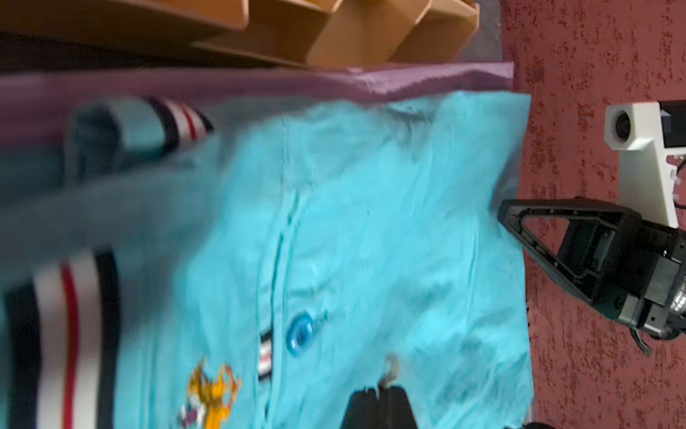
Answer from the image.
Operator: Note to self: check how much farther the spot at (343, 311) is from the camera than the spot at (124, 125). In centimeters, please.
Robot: 10.9cm
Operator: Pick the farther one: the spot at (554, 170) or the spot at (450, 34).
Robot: the spot at (554, 170)
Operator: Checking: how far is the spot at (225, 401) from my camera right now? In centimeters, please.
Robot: 15.0cm
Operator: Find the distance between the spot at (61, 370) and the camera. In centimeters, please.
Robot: 9.3cm
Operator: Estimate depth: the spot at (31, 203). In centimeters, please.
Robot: 8.2cm
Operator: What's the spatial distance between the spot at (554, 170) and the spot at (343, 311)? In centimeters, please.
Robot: 61.6cm
